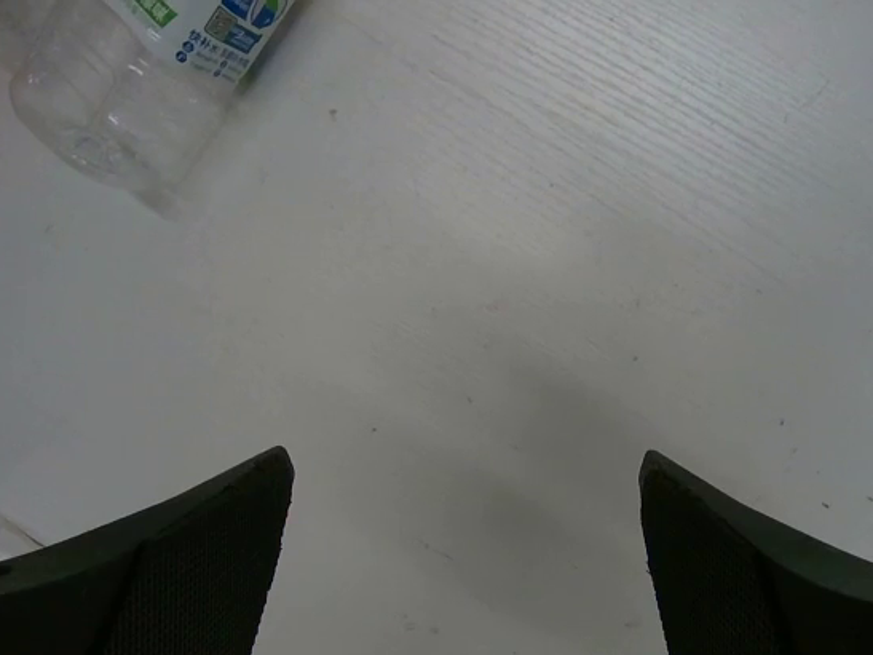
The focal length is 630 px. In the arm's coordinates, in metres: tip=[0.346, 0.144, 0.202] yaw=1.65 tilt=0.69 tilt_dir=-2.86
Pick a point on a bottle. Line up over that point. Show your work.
Bottle: pixel (123, 87)
Spot straight below the gripper: (538, 348)
Error right in the image ≈ -0.225 m
Error up in the image ≈ 0.135 m
Image right, in the arm's axes = (cos(yaw), sin(yaw)) = (cos(1.65), sin(1.65)) = (-0.079, 0.997)
Image up, in the arm's axes = (-sin(yaw), cos(yaw)) = (-0.997, -0.079)
Move = error right × image right + error up × image up = -0.225 × (-0.079, 0.997) + 0.135 × (-0.997, -0.079) = (-0.117, -0.235) m
Target = tip + move = (0.346, 0.144) + (-0.117, -0.235) = (0.229, -0.091) m
Distance to move = √((-0.117)² + (-0.235)²) = 0.263 m
Lined up to begin with (within 0.02 m)? 0.263 ≥ 0.02, so no
